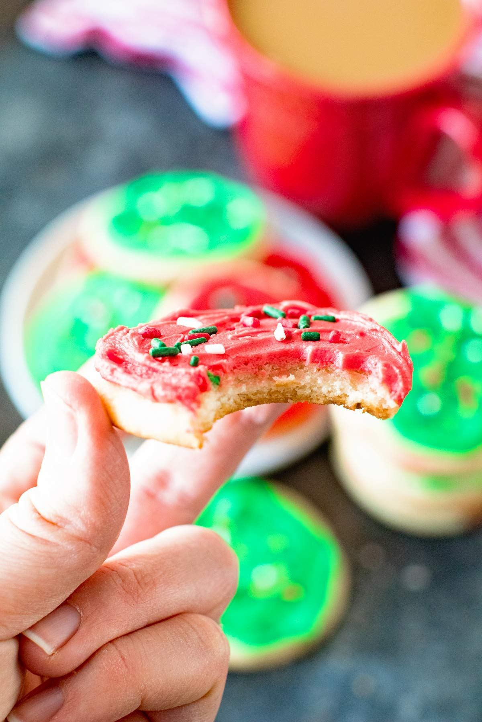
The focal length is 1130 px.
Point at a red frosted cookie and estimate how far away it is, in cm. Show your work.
Pixel: (245, 368)
Edge pixels: (92, 379), (407, 353)
Span in the image = sqrt((407 - 92)^2 + (379 - 353)^2) = 316 px
True span: about 6.6 cm
Depth = focal length * true span / span in the image = 1130 * 6.6 / 316 = 23.6 cm
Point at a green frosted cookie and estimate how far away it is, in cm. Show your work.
Pixel: (276, 572)
Edge pixels: (261, 479), (291, 658)
Span in the image = sqrt((291 - 261)^2 + (658 - 479)^2) = 181 px
True span: about 6.0 cm
Depth = focal length * true span / span in the image = 1130 * 6.0 / 181 = 37.5 cm
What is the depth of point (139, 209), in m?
0.420
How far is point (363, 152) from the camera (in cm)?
39.4
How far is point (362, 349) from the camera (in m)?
0.238
